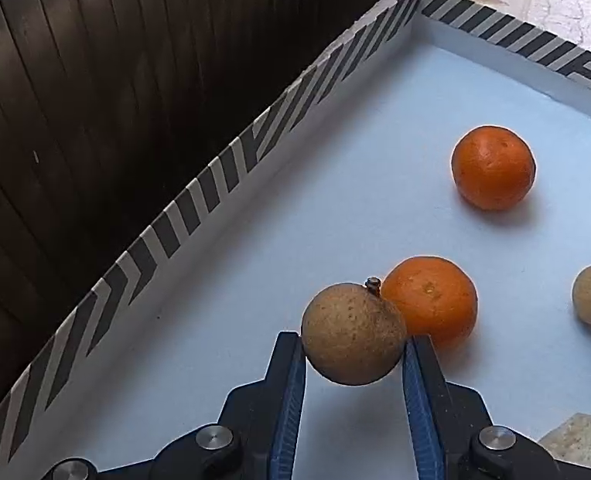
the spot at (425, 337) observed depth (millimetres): 111
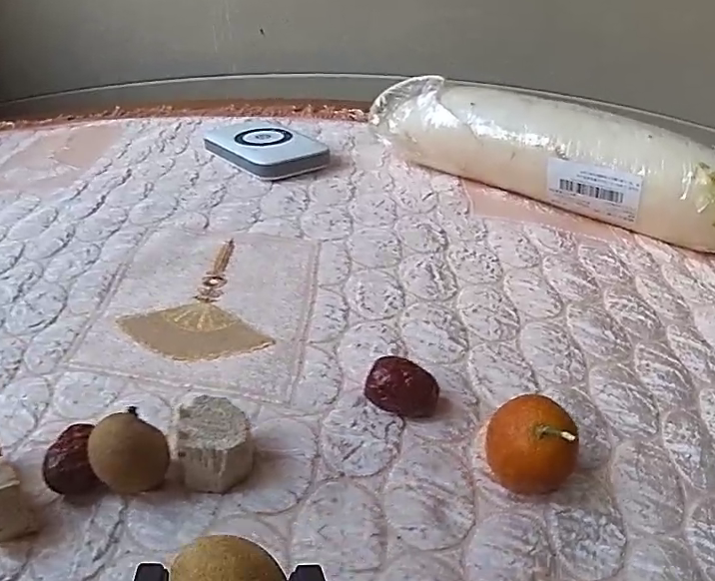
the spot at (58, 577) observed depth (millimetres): 158
